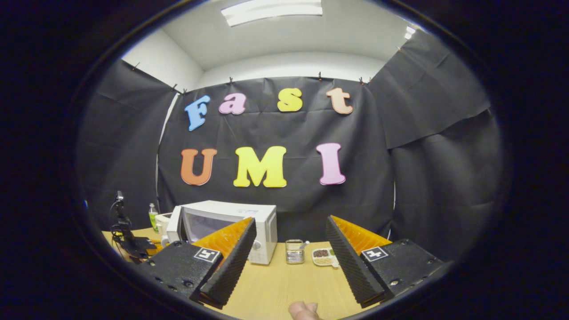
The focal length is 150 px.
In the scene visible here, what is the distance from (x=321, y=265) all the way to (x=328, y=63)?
73.38 inches

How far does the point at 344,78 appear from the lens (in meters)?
1.07

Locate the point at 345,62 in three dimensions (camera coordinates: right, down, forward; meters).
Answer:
(0.684, -1.301, 1.114)

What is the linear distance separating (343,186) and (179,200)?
3.846ft

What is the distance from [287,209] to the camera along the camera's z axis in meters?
0.83

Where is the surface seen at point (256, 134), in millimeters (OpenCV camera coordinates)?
(-203, -234, 963)

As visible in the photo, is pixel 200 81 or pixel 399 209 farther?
pixel 200 81

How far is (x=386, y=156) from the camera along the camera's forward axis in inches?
33.38

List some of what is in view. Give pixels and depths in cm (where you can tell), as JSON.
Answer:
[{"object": "microwave oven", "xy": [206, 223]}, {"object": "little dish", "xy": [325, 258], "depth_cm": 49.3}, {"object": "small rack", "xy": [294, 252], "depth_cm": 50.8}]

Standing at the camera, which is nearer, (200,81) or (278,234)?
(278,234)

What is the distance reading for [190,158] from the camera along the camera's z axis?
890 mm

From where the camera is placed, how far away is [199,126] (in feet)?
3.06

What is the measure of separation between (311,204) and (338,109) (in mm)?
792

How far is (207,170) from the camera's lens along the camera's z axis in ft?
2.97

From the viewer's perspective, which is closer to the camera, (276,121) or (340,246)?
(340,246)

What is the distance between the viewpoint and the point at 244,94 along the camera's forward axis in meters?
1.01

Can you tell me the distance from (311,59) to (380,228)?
1.94m

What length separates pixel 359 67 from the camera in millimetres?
1107
